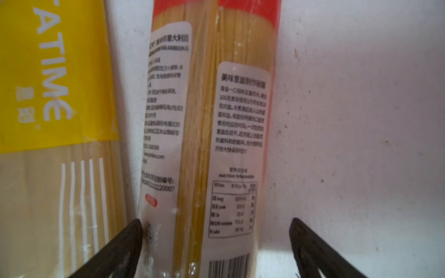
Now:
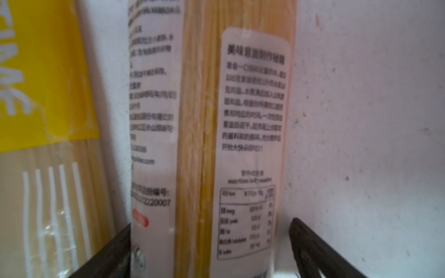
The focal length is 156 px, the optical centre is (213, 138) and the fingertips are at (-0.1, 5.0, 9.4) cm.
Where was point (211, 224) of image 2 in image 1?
[204, 208]
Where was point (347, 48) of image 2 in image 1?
[320, 75]
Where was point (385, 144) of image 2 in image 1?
[353, 153]
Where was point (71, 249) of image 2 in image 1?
[93, 227]
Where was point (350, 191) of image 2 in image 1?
[325, 192]
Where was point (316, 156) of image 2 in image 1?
[296, 161]
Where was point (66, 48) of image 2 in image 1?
[100, 70]
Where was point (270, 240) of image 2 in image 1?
[252, 227]
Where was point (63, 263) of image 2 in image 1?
[87, 238]
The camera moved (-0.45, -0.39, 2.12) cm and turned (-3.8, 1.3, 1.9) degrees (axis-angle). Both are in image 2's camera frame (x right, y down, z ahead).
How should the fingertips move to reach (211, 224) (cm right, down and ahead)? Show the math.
Match in image 1: (204, 208)
Lens distortion: small
With the camera's turn undone = (204, 208) rotated by (3.8, -1.3, -1.9) degrees = (203, 196)
Parallax in y = 196 - 224 = -28 px
Pixels from centre = 196 - 138 = 58 px
Depth = (focal length · move down - pixels from centre · move ahead) / parallax = (156 · (-0.39) - 58 · 2.12) / (-28) = (-60.84 - 122.96) / (-28) = -183.8 / (-28) = 6.6 cm
Right of the camera ≈ -0.1 cm
Down from the camera ≈ 3.4 cm
From the fingertips = (right, down, depth) - fingertips = (-0.1, 3.4, 6.6) - (-0.1, 5.0, 9.4) = (0.0, -1.6, -2.8) cm
Between the fingers? no
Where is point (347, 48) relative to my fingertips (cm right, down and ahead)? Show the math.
Match in image 1: (320, 75)
Lens distortion: small
With the camera's turn undone = (320, 75) rotated by (3.8, -1.3, -1.9) degrees = (316, 60)
Parallax in x = 316 - 347 = -31 px
Pixels from centre = 316 - 213 = 103 px
Depth = (focal length · move right - pixels from centre · move ahead) / parallax = (156 · (-0.45) - 103 · 2.12) / (-31) = (-70.2 - 218.36) / (-31) = -288.56 / (-31) = 9.3 cm
Right of the camera ≈ 8.0 cm
Down from the camera ≈ -5.0 cm
From the fingertips = (right, down, depth) - fingertips = (8.0, -5.0, 9.3) - (-0.1, 5.0, 9.4) = (8.1, -10.0, -0.1) cm
Between the fingers? no
